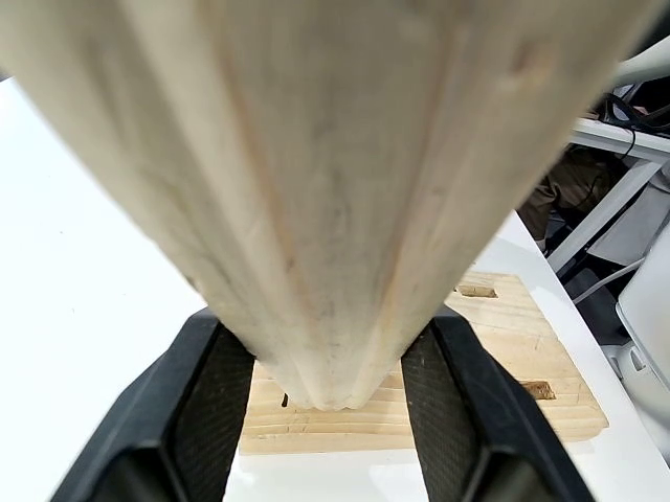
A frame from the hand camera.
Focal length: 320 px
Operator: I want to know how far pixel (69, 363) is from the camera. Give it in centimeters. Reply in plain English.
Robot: In this image, the depth of pixel (69, 363) is roughly 18.1 centimeters.
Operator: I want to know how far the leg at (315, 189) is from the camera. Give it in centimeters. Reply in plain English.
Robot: In this image, the depth of the leg at (315, 189) is roughly 5.6 centimeters.
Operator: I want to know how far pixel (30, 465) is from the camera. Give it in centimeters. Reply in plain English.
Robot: In this image, the depth of pixel (30, 465) is roughly 14.7 centimeters.
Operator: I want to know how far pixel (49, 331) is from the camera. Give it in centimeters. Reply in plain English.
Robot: In this image, the depth of pixel (49, 331) is roughly 19.0 centimeters.
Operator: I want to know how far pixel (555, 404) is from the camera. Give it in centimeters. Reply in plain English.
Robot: In this image, the depth of pixel (555, 404) is roughly 18.1 centimeters.
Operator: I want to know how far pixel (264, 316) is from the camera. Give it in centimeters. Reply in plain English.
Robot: In this image, the depth of pixel (264, 316) is roughly 7.1 centimeters.
